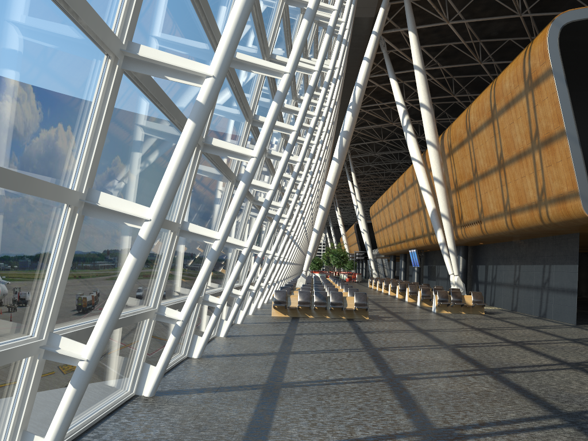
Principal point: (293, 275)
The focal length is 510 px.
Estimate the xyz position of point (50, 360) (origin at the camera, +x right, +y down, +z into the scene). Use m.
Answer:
(-1.82, 0.63, 3.78)

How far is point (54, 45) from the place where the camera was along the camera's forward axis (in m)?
3.01

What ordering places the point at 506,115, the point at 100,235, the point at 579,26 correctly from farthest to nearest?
1. the point at 506,115
2. the point at 579,26
3. the point at 100,235

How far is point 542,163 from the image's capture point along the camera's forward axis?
1449cm

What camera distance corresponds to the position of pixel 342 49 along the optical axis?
1429 cm

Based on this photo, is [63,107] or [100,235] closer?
[63,107]

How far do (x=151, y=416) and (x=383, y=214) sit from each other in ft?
133

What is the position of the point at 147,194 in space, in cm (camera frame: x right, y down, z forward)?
(-150, -83, 519)

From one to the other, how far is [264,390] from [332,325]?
26.4ft

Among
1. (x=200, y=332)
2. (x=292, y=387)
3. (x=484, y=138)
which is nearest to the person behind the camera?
(x=292, y=387)

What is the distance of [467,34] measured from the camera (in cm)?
3409

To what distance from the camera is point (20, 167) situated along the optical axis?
3011 mm

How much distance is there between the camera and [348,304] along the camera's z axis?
671 inches

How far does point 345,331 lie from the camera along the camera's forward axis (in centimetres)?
1345

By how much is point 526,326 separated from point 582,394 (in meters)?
9.25

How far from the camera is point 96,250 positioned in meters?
4.37

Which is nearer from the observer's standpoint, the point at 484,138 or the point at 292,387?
the point at 292,387

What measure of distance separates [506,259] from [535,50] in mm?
10996

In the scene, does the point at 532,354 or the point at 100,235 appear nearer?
the point at 100,235

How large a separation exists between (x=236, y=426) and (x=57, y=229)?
2.81 meters

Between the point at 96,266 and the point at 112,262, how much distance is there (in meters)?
0.32

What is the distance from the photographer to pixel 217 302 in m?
9.16

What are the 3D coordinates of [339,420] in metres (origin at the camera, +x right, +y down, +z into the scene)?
(0.51, 1.62, 5.68)
